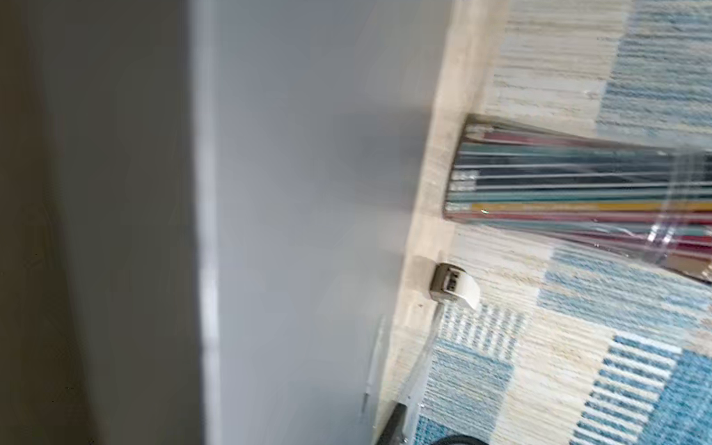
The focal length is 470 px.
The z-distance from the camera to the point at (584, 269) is 58 cm.
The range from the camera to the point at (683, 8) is 53 cm.
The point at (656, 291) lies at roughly 56 cm from the camera.
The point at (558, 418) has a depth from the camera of 63 cm.
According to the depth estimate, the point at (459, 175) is 39 cm from the camera.
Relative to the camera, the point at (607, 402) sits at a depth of 61 cm.
